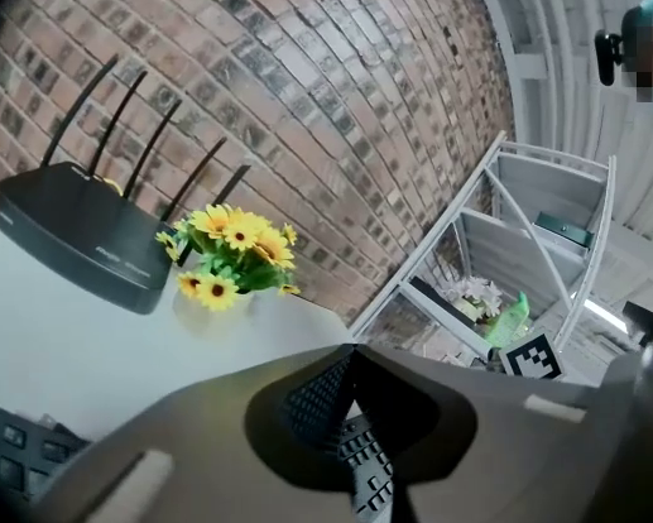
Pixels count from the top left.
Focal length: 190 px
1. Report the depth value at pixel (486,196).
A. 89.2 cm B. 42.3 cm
A.
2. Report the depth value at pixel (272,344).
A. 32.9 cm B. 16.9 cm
A.
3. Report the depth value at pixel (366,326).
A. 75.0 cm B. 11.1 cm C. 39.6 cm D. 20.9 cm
A.
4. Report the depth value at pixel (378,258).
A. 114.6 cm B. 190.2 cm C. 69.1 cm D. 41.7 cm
C.
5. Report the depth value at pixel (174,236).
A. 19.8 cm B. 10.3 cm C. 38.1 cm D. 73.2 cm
A.
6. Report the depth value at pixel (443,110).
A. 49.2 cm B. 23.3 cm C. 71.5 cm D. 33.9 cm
A.
